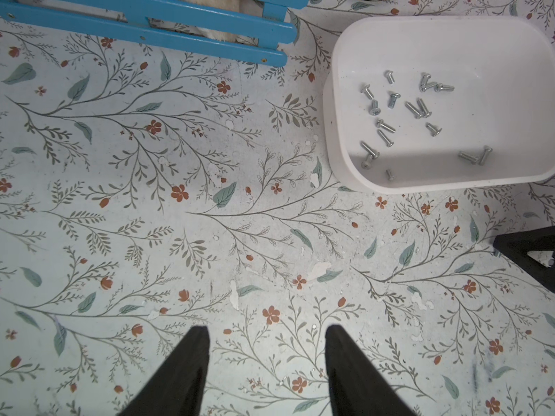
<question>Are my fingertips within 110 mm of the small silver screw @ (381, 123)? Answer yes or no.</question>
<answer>no</answer>
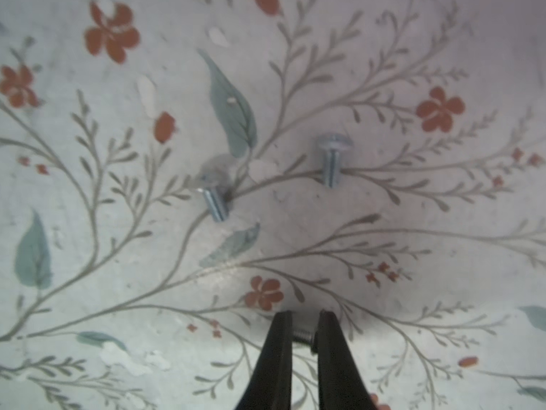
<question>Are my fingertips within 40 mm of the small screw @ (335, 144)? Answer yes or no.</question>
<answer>no</answer>
